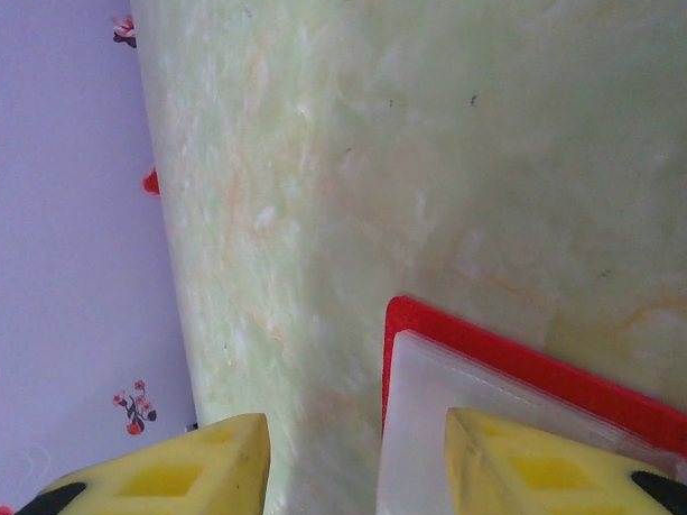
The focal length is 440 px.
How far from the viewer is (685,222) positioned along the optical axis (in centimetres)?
6.2

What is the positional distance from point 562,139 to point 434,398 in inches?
2.71

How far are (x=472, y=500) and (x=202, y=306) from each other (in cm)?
32.1

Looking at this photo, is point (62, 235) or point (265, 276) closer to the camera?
point (265, 276)

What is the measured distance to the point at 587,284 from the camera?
7.6 cm

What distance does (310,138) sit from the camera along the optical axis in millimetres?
156

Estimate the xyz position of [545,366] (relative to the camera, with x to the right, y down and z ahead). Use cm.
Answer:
(4.0, 2.2, 8.5)

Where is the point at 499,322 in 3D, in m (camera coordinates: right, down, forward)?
(0.034, 0.014, 0.095)

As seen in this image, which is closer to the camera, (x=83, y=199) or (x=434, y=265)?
(x=434, y=265)

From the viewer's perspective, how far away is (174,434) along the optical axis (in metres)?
0.58

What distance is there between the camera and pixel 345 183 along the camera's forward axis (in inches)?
5.51

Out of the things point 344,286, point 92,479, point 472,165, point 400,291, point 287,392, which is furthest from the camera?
point 287,392

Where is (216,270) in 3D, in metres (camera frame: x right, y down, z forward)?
(-0.087, 0.009, 0.302)

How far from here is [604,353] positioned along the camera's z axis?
75 millimetres

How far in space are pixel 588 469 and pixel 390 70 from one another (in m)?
0.10

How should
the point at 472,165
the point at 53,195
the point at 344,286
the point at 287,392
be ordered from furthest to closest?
the point at 53,195 → the point at 287,392 → the point at 344,286 → the point at 472,165

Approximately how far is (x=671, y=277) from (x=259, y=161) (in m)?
0.17

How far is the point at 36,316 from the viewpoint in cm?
49.0

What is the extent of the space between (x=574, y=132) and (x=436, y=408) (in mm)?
73

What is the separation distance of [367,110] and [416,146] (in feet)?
0.08

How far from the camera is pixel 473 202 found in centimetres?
9.6

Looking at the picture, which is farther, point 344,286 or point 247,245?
point 247,245

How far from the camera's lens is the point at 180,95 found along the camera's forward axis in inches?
12.25
